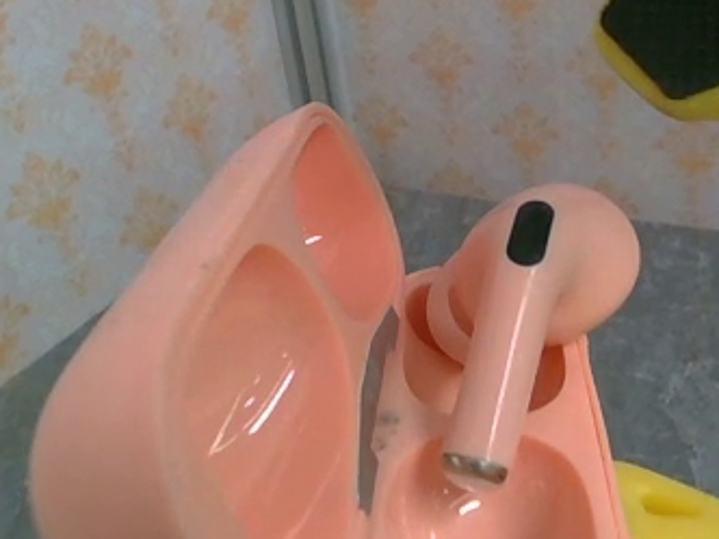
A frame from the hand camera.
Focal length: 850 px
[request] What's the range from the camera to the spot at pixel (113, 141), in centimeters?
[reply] approximately 61.7 centimeters
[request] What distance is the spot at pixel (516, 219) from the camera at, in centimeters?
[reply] approximately 7.5 centimeters
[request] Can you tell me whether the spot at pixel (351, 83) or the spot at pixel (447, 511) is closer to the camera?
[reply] the spot at pixel (447, 511)
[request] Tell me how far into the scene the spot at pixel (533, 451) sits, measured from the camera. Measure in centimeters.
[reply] approximately 7.0 centimeters
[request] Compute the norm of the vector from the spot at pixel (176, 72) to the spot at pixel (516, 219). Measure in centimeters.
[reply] approximately 61.7 centimeters
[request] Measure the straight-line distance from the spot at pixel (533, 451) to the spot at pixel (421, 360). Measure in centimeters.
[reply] approximately 1.9 centimeters
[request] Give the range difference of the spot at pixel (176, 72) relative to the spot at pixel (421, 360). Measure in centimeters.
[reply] approximately 56.9 centimeters
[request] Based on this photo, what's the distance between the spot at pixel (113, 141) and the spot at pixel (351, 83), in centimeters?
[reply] approximately 23.7 centimeters
